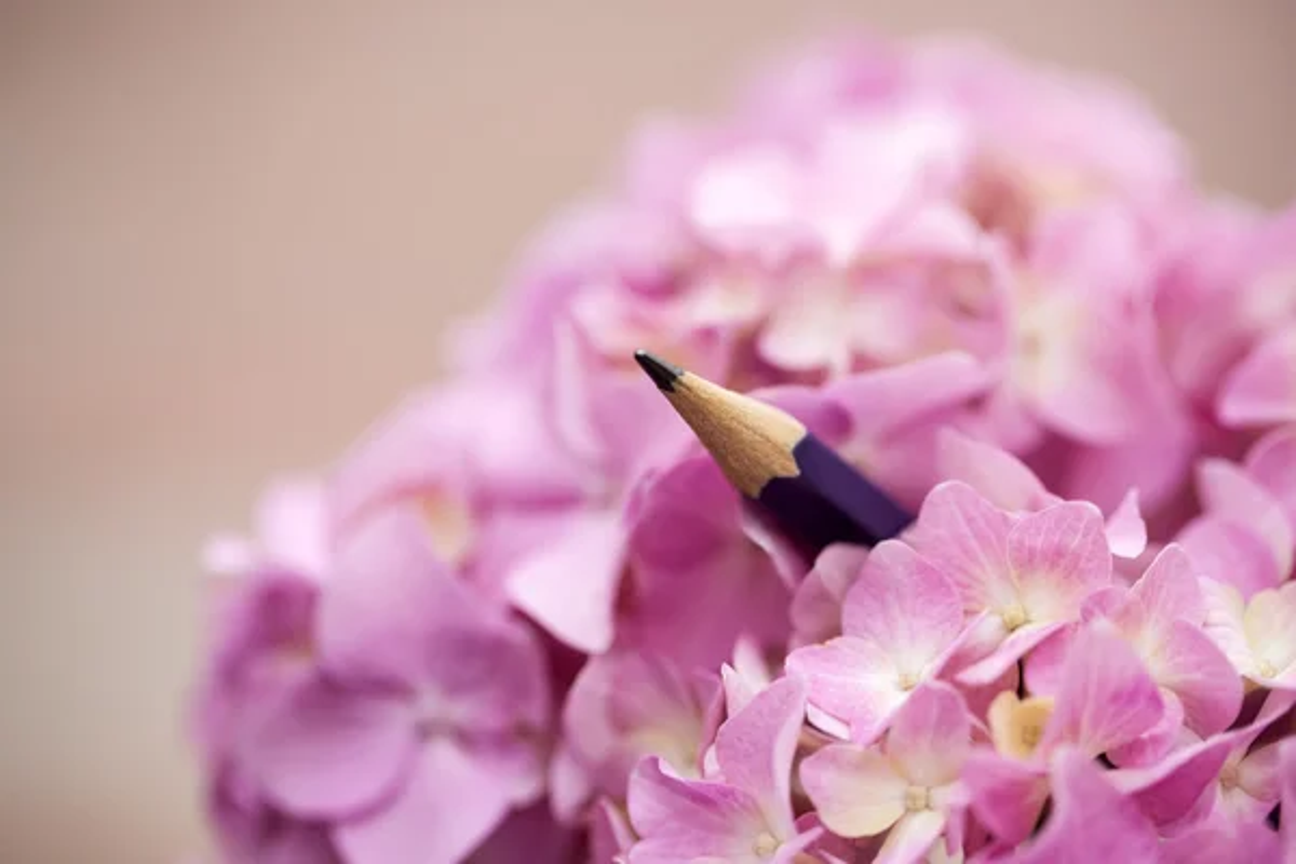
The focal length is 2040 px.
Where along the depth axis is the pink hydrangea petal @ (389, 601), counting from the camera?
22.7 cm
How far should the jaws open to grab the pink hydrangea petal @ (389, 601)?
1.9 cm
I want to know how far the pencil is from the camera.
19.5 cm
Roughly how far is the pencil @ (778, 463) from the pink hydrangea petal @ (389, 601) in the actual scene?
5.5 cm
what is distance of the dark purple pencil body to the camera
20.1 cm
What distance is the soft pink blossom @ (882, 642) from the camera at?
19.0 cm
